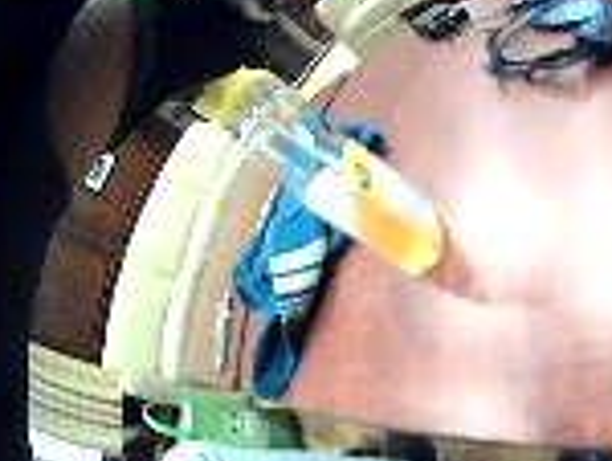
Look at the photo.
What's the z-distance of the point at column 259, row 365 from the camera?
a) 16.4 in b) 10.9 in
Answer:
a) 16.4 in
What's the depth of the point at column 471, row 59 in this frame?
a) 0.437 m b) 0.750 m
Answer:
a) 0.437 m
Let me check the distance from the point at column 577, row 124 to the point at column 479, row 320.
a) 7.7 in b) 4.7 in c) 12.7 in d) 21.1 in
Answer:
a) 7.7 in
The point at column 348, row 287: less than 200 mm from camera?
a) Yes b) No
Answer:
b) No
